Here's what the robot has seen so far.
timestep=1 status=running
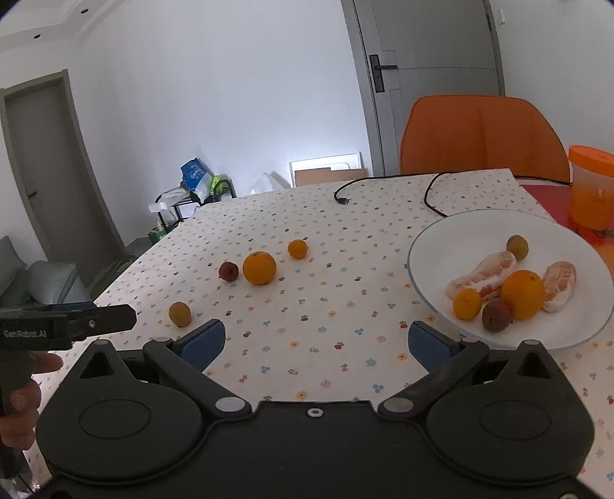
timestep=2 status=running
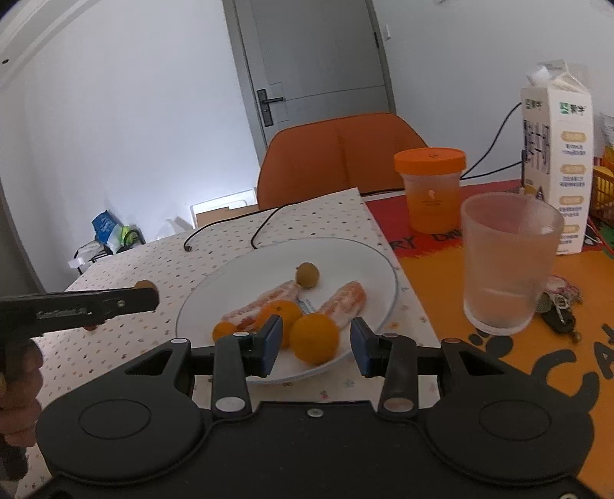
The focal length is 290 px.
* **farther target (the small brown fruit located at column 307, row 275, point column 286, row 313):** The small brown fruit located at column 307, row 275.
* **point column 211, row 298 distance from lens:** 290mm.
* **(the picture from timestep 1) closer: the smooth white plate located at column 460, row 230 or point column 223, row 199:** The smooth white plate located at column 460, row 230.
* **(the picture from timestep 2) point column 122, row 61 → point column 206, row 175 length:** 1083mm.
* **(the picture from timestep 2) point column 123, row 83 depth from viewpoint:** 1335mm.
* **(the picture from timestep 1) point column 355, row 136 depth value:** 1636mm.
